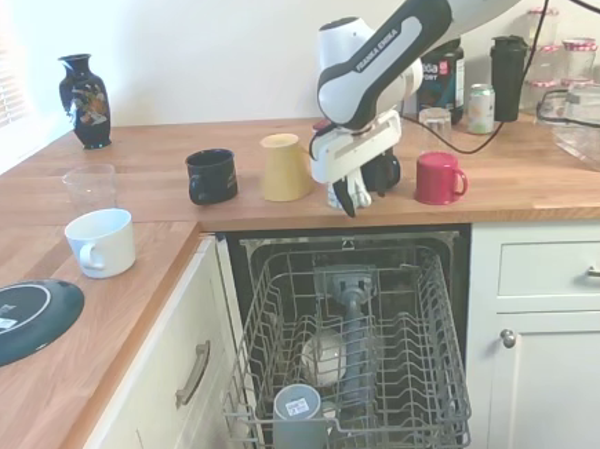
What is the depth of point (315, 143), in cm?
90.7
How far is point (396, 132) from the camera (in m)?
1.019
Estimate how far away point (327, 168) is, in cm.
92.2
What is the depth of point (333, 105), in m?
0.776
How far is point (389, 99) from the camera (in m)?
0.799
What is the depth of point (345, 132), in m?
0.932
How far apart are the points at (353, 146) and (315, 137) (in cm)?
8.4
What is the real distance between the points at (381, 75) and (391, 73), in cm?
1.4
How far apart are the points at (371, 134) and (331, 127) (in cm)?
9.2
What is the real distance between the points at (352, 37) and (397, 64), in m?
0.172
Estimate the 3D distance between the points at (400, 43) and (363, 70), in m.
0.069
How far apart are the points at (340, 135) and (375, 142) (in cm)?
9.2
